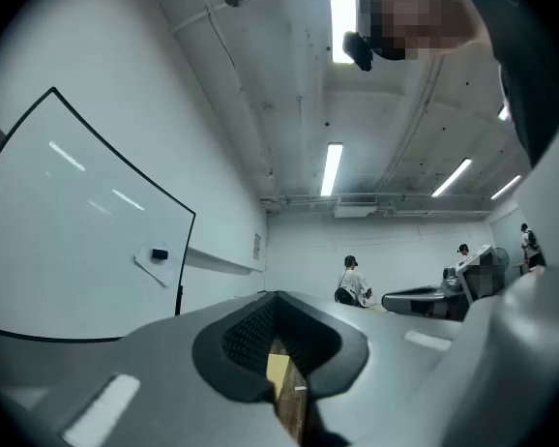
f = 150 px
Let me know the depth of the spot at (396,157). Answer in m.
2.28 metres
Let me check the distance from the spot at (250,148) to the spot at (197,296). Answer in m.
2.17 metres
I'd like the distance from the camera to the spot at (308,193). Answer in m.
3.38 metres
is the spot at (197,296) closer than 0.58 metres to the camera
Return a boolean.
false
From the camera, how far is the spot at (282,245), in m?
3.74 metres
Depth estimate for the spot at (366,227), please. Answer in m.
3.59 metres
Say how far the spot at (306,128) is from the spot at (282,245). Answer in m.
2.70 metres
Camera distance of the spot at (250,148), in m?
2.12 metres
